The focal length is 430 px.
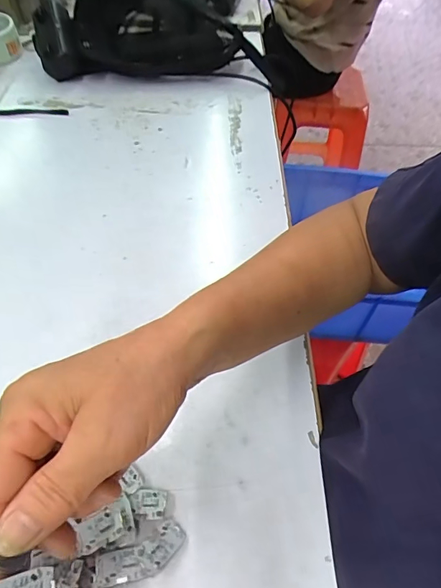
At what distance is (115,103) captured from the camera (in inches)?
22.94

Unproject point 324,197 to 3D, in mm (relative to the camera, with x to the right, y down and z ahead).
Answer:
(196, -182, 793)

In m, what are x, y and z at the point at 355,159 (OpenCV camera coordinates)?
(0.453, -0.450, 1.406)

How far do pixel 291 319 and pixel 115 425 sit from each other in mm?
143

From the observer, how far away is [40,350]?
0.353 metres

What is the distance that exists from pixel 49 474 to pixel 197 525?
0.452ft

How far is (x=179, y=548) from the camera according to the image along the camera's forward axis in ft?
0.879

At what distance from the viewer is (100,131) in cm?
54.1

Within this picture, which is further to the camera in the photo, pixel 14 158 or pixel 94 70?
pixel 94 70

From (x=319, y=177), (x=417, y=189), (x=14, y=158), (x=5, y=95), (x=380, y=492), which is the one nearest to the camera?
(x=380, y=492)

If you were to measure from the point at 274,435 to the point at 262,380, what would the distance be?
4.4cm

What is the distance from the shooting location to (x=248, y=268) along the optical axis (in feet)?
0.913

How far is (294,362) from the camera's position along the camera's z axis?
0.355m

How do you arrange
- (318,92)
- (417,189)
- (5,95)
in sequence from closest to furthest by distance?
(417,189), (5,95), (318,92)

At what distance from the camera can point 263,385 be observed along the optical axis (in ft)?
1.107

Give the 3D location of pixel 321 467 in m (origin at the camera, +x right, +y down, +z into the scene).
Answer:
(0.073, 0.125, 0.300)

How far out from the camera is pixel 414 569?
0.192 m

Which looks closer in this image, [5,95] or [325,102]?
[5,95]

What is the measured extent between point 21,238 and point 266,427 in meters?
0.298

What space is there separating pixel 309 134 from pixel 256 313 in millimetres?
1703

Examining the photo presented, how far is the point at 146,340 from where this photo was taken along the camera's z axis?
0.210 metres

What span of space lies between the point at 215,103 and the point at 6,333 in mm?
417

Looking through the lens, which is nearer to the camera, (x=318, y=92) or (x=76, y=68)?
(x=76, y=68)
